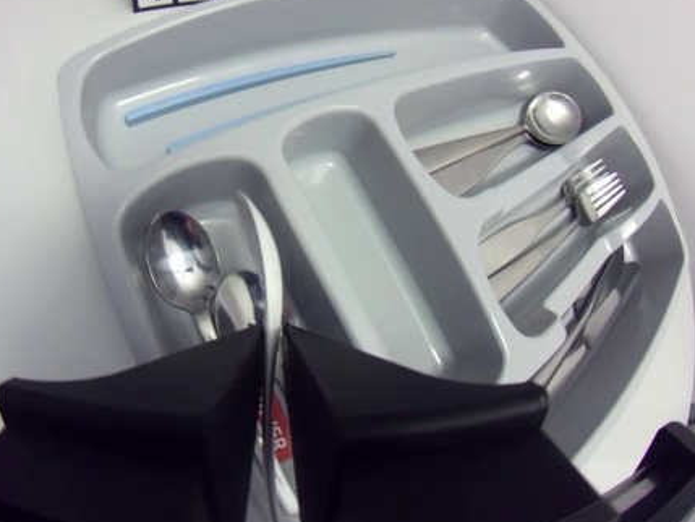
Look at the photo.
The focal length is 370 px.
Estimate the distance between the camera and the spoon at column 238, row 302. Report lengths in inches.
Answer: 5.1 inches.
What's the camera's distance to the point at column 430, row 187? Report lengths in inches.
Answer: 5.6 inches.
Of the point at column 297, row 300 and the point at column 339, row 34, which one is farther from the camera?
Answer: The point at column 339, row 34.
